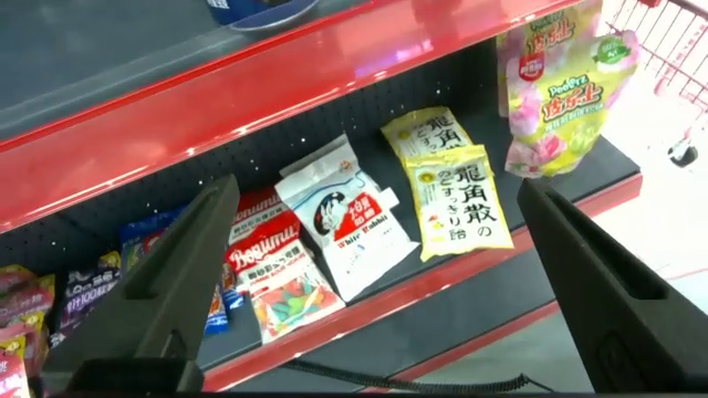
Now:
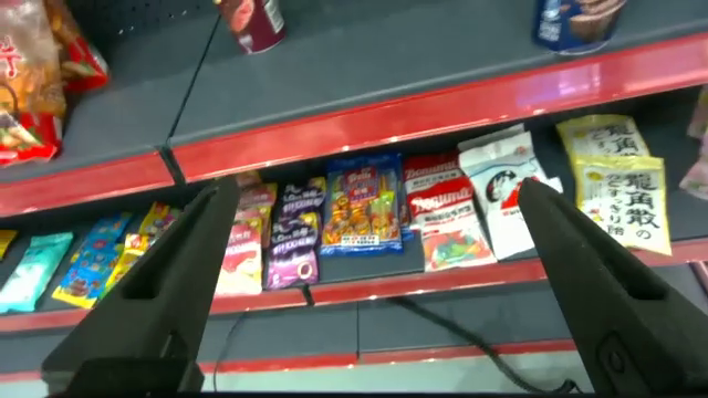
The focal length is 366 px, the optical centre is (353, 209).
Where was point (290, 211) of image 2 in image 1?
[75, 310]
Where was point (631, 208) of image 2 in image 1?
[467, 205]
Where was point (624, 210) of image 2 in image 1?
[461, 209]
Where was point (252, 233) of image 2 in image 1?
[11, 362]
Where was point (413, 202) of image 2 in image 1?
[232, 258]
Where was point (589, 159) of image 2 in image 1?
[418, 160]
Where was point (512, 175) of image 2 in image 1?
[340, 196]
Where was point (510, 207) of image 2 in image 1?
[346, 235]
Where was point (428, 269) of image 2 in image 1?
[266, 339]
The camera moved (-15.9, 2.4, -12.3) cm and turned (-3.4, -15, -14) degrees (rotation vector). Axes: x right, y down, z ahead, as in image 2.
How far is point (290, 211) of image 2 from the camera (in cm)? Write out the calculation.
In image 1: (75, 310)
Lens distortion: small
Corrected for the turn = (75, 310) rotated by (3.4, 15, 14) degrees = (194, 226)
Parallax in x = 194 - 290 = -96 px
Pixels from centre = 194 - 353 = -159 px
Depth = (focal length * move right - pixels from centre * move ahead) / parallax = (366 * (-15.9) - (-159) * (-12.3)) / (-96) = (-5819.4 - 1955.7) / (-96) = -7775.1 / (-96) = 81.0 cm
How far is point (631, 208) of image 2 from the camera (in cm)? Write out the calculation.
In image 1: (467, 205)
Lens distortion: small
Corrected for the turn = (467, 205) rotated by (3.4, 15, 14) degrees = (583, 225)
Parallax in x = 583 - 631 = -48 px
Pixels from centre = 583 - 353 = 230 px
Depth = (focal length * move right - pixels from centre * move ahead) / parallax = (366 * (-15.9) - 230 * (-12.3)) / (-48) = (-5819.4 - (-2829)) / (-48) = -2990.4 / (-48) = 62.3 cm
